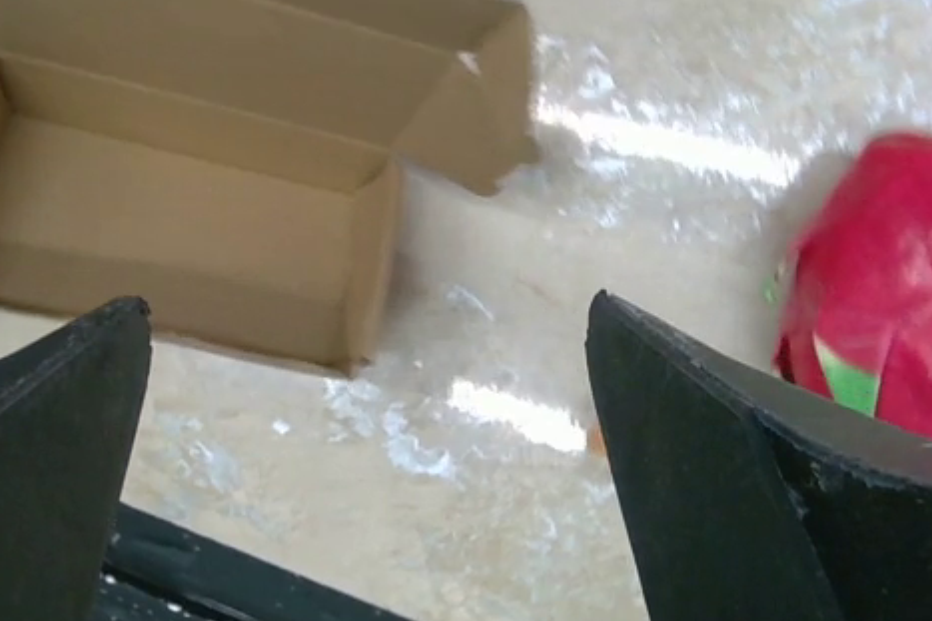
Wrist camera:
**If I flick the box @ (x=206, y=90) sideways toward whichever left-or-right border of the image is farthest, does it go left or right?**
right

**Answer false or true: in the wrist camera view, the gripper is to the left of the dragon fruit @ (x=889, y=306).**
true

